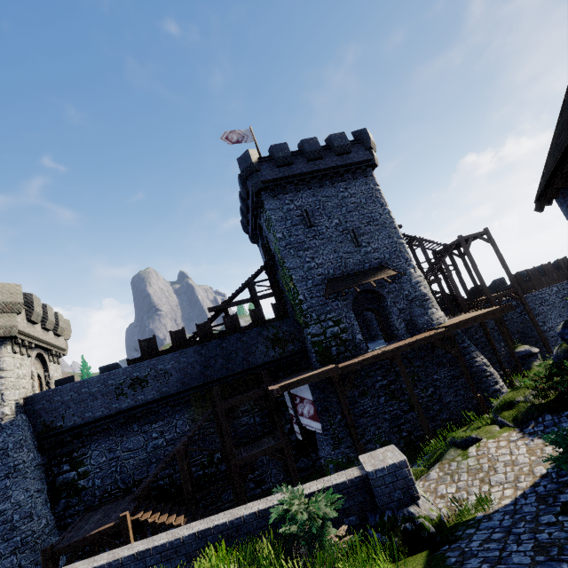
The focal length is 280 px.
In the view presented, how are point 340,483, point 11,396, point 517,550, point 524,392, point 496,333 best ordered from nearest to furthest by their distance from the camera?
point 517,550, point 340,483, point 524,392, point 11,396, point 496,333

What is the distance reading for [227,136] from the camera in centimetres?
2431

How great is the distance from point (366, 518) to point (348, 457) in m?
10.9

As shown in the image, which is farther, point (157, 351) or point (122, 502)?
point (157, 351)

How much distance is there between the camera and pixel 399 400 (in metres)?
18.3

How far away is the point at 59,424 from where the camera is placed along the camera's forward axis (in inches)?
670

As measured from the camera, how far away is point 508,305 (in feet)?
61.6

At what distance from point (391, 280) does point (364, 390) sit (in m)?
8.24

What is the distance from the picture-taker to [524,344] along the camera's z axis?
2519 cm

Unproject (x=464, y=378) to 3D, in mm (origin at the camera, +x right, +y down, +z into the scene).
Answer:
(12103, 6334, 19031)

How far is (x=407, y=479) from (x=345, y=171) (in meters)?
21.9

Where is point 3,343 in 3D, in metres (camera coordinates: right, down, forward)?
(-16.22, 3.47, 16.45)

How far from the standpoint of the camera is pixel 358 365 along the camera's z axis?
54.2 feet

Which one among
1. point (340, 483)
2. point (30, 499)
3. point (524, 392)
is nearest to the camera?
point (340, 483)

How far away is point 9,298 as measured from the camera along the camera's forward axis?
16.6m

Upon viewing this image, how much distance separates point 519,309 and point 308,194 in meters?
22.1

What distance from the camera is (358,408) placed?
1781 cm

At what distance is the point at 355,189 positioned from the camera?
23.2 metres

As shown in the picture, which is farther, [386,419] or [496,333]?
[496,333]

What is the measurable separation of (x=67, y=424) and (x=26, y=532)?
4.89 meters

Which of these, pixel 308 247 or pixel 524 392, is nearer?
pixel 524 392

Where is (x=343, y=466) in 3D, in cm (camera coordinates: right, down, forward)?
(342, 1042, 1622)

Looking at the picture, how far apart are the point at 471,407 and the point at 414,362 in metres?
4.27
